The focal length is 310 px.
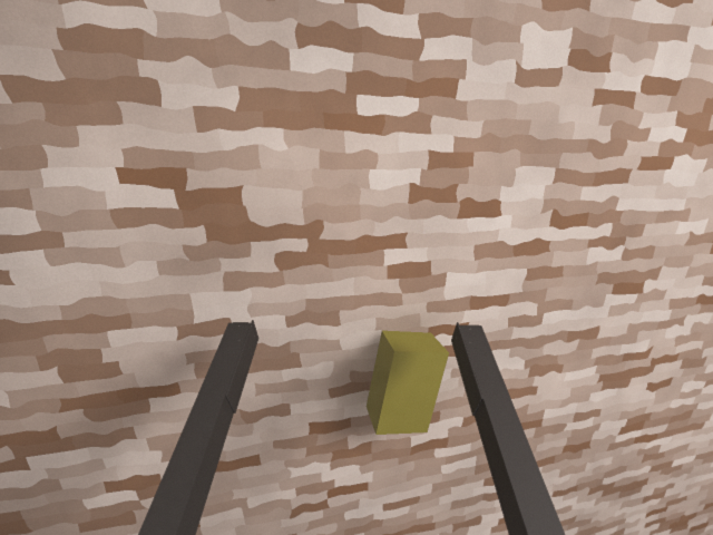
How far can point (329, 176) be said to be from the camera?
5.71 inches

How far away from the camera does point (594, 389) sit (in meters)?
0.232

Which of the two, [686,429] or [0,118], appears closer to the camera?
[0,118]

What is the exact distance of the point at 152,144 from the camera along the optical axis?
126 millimetres

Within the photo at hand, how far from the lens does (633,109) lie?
170 millimetres

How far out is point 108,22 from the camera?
4.43 inches

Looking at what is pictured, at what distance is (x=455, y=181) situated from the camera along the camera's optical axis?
6.28 inches

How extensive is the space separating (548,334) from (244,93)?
0.224 metres

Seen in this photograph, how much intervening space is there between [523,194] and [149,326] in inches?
8.02

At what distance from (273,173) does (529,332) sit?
184 mm

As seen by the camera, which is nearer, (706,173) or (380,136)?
(380,136)

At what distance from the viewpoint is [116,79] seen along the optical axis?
0.118 meters

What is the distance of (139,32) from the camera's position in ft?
0.378

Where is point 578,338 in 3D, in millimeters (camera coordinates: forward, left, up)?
(213, -153, -49)

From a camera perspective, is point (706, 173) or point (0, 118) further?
point (706, 173)

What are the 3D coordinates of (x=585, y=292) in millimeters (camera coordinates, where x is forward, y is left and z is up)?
(202, -150, -16)

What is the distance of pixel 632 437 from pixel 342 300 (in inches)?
11.35

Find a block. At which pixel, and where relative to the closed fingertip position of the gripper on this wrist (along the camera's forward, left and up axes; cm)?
(406, 381), offset (2.5, -2.7, -3.2)
